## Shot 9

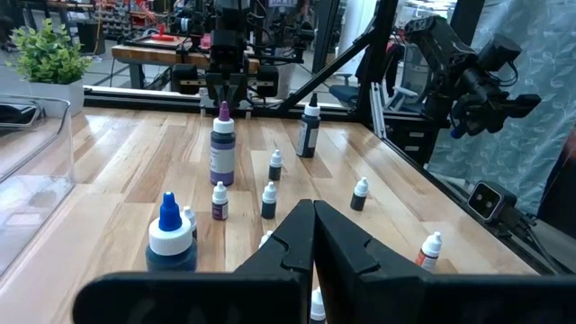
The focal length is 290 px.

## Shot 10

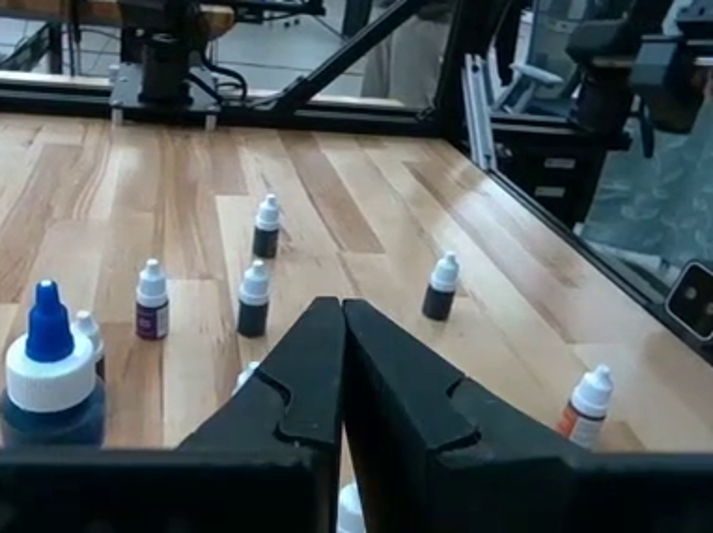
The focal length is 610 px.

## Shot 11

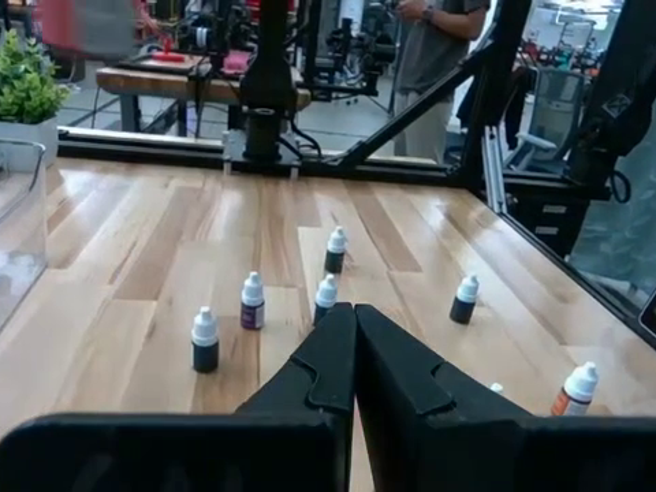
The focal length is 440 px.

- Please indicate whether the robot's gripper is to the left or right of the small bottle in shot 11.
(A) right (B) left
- B
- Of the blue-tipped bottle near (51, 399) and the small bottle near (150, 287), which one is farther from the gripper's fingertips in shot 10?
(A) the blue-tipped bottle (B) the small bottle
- B
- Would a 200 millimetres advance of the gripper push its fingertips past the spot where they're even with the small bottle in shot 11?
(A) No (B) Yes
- B
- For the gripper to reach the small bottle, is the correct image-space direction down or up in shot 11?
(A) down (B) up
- A
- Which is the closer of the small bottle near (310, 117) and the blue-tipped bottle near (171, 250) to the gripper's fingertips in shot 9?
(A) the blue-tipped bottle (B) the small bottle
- A
